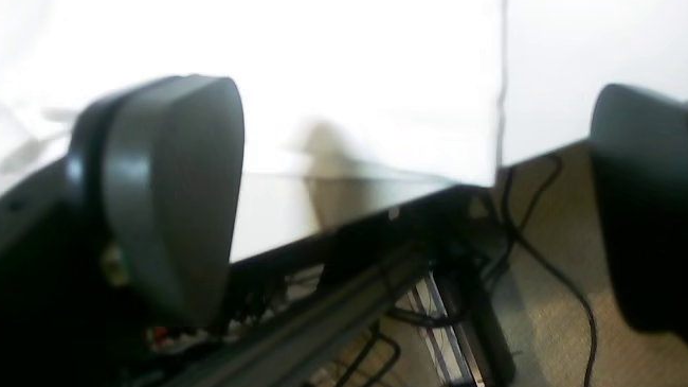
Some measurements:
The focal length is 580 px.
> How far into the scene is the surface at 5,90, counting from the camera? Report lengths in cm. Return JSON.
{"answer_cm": 20.8}
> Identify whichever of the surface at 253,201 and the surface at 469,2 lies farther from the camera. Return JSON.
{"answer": "surface at 253,201"}
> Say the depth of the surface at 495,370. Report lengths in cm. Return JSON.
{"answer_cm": 88.9}
